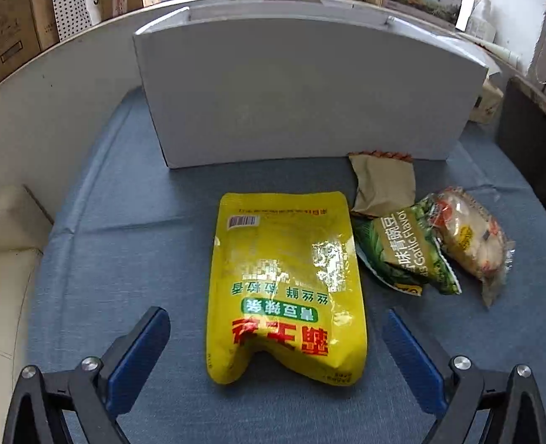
(1) Work out how far the point at (x=113, y=294) is from the camera's viewpoint. Use cm.
Solution: about 13.7 cm
(2) With the point at (x=193, y=353) as zero, what's the depth of the point at (x=114, y=165)? Use cm.
Solution: about 9.3 cm
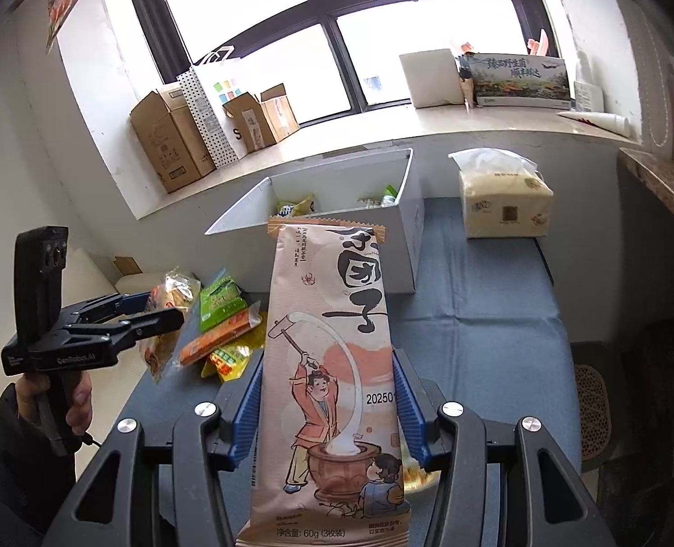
(3) Work out how far the point at (x=490, y=471) is from the camera's viewpoint. Use cm.
Solution: about 15.1 cm
(4) With the point at (x=355, y=397) as zero, what's the depth of the point at (x=183, y=216)? Use cm.
Solution: about 63.0 cm
